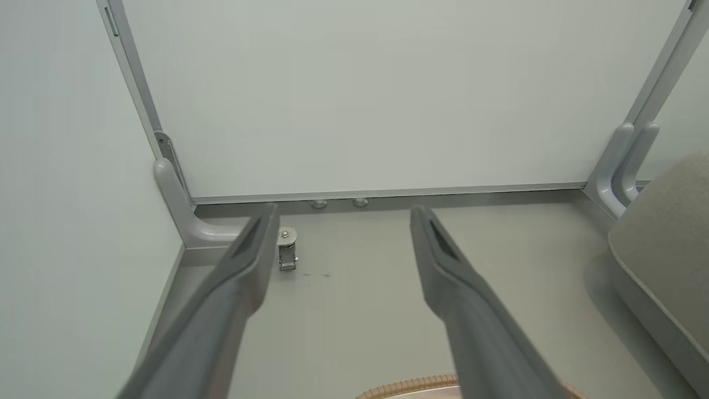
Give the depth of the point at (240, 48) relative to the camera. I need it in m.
0.513

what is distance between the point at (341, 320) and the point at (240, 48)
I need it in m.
0.489

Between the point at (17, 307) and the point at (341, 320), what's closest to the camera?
point at (17, 307)

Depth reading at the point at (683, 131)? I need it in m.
0.751

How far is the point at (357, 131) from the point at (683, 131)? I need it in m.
0.752

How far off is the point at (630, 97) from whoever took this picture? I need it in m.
0.677

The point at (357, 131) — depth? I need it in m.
0.639

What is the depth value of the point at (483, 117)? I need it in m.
0.660

